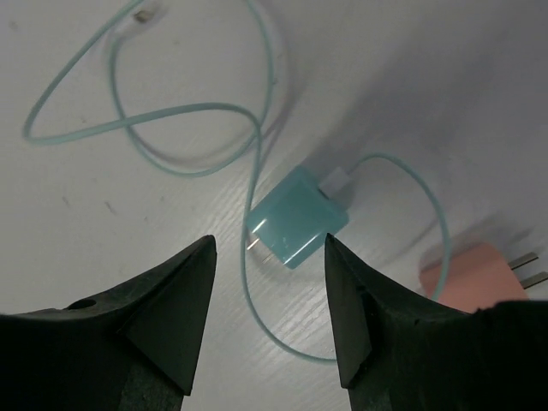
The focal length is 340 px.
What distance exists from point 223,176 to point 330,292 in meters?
0.114

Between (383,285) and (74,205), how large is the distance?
0.775 ft

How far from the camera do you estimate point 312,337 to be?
22.6cm

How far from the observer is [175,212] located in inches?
8.94

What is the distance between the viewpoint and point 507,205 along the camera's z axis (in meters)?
0.182

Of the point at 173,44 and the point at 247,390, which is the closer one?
the point at 173,44

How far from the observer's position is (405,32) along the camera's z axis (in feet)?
0.572

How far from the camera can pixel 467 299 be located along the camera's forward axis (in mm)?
172

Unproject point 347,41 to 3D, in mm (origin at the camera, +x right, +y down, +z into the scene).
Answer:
(36, -88, 181)

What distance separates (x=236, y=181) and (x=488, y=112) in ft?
0.478

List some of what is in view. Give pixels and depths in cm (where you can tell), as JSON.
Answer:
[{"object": "teal plug", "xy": [298, 216], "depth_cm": 18.0}, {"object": "teal cable", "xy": [170, 112]}]

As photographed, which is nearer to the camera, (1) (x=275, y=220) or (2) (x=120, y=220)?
(1) (x=275, y=220)

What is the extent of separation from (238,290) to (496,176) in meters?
0.171

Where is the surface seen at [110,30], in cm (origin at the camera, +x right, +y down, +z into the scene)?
(-10.6, -10.9, 20.8)

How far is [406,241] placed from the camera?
19.8 centimetres

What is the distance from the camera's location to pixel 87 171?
0.235m

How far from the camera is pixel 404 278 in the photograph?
20.4 centimetres

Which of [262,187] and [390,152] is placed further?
[262,187]
